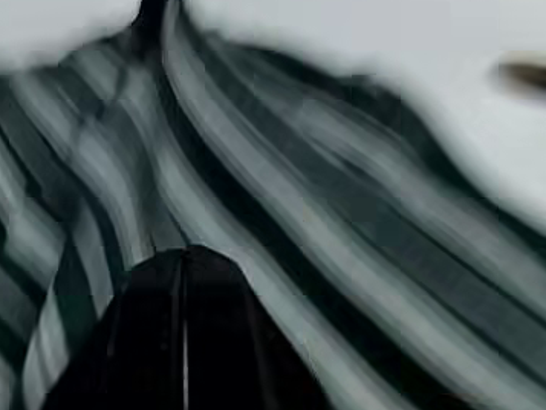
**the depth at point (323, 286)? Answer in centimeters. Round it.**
18 centimeters.

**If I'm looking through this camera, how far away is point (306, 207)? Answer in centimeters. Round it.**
21 centimeters.

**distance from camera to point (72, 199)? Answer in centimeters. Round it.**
19 centimeters.

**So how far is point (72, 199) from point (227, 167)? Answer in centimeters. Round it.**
7 centimeters.

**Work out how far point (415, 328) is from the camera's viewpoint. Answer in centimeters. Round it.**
17 centimeters.

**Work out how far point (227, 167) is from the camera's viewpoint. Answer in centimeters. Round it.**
22 centimeters.

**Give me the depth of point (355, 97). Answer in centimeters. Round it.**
30 centimeters.

